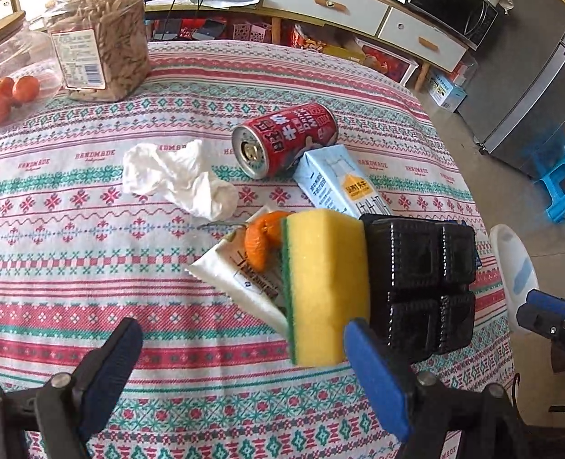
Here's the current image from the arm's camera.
Could you figure out which of the spot at pixel <344, 65> and the spot at pixel <192, 319> is farther away?
spot at pixel <344, 65>
Depth-wise, the spot at pixel <269, 116> or the spot at pixel <432, 292>: which comes first?
spot at pixel <432, 292>
From where this photo was taken, how far away is the spot at pixel <131, 116>? Report lengths in metres.
0.236
Not the pixel distance, the real one: how far is the spot at pixel <432, 292> from the spot at pixel <425, 131>? Report lengths in metres.
0.317
which one is more distant the spot at pixel <457, 120> or the spot at pixel <425, 131>
spot at pixel <457, 120>
